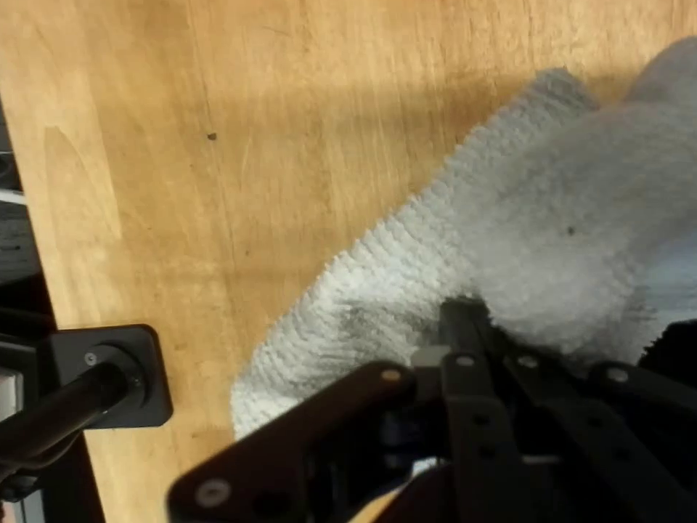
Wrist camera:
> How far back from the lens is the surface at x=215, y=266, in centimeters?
37.3 centimeters.
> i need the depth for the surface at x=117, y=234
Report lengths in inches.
15.2 inches.
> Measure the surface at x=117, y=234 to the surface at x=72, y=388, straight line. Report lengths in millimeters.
108 millimeters.
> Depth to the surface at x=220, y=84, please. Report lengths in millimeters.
346 millimeters.
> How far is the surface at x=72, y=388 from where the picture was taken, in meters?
0.360 meters.
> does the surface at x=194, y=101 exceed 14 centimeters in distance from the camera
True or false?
True.
